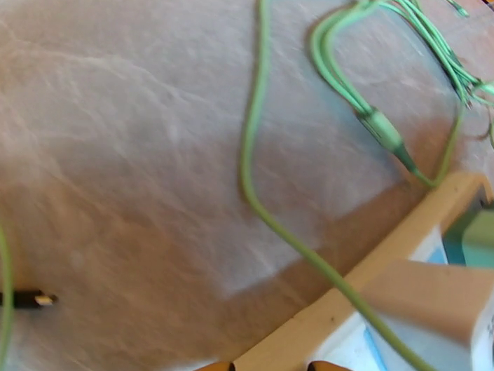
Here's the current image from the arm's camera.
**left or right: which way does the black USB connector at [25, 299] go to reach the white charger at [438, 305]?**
right

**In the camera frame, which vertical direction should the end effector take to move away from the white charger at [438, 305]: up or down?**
down

